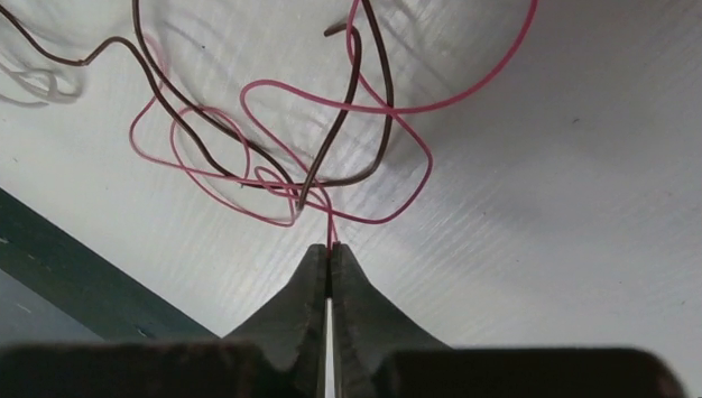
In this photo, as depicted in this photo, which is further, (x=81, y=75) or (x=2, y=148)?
(x=2, y=148)

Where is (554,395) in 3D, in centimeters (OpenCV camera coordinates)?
(1.3, 1.3, 3.1)

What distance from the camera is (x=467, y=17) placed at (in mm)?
116

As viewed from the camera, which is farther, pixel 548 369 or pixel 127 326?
pixel 127 326

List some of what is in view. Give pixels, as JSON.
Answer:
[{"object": "pink-red wire", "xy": [480, 86]}, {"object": "dark wire", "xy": [151, 90]}]

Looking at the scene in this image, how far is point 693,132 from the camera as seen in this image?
0.114m

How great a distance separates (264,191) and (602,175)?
115mm

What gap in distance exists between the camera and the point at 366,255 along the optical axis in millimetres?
187

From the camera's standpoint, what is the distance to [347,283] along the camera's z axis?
10.6cm

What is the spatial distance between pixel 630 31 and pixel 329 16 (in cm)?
7.2

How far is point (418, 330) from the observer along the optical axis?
8.3 cm

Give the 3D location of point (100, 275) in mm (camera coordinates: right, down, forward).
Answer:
(-161, 49, 303)

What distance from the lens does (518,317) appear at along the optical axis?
0.176 m

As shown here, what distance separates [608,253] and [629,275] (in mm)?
10

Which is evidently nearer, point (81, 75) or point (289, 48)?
point (289, 48)

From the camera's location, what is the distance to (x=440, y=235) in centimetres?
16.6

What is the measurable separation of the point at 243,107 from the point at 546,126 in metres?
0.095

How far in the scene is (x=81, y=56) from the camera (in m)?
0.178
